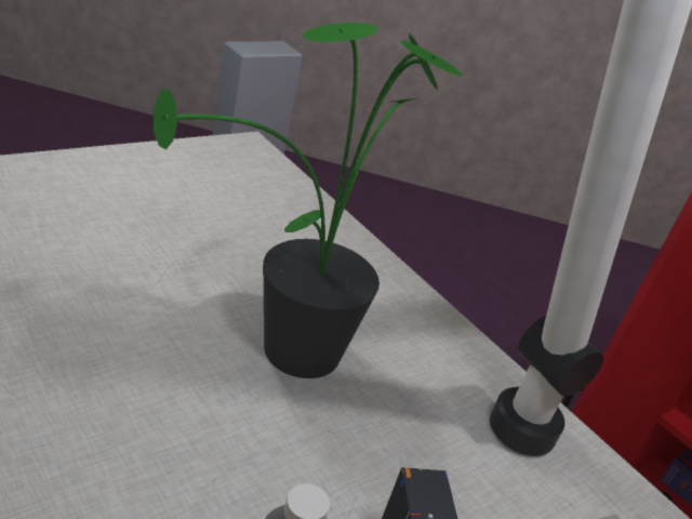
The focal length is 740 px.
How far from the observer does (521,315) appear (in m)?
2.625

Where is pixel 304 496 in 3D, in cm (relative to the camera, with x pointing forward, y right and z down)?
(51.5, -2.9, 16.6)

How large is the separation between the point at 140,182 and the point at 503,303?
1.836 m

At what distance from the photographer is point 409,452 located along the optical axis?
0.749 metres

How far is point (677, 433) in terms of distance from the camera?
1.561 meters

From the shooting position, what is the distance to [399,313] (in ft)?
3.087

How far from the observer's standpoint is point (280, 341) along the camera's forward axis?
77.7 cm

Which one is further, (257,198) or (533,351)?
(257,198)

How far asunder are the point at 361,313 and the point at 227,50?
1040 mm

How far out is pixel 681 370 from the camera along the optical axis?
4.943 feet

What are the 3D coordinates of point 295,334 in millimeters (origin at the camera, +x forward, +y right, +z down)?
(759, -52, 77)

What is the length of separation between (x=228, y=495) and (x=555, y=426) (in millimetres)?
347

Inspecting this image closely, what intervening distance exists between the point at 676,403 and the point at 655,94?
4.123ft

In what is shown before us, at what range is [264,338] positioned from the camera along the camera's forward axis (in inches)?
32.11

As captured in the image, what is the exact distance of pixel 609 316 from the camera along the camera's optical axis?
274.6cm

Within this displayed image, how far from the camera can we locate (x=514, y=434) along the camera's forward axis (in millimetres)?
770

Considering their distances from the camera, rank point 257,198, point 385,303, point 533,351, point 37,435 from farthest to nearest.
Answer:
point 257,198, point 385,303, point 533,351, point 37,435

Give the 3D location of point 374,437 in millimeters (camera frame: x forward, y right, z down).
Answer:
(755, 29, 182)

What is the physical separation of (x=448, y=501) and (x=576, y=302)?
0.216 m

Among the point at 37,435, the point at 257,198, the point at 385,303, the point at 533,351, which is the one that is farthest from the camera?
the point at 257,198

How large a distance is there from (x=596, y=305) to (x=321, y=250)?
0.272m

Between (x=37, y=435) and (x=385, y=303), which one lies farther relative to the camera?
(x=385, y=303)
